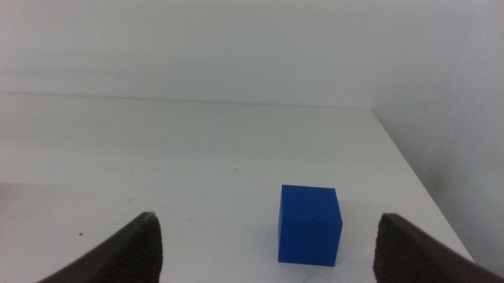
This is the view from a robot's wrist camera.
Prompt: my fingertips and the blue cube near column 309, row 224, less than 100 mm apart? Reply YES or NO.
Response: NO

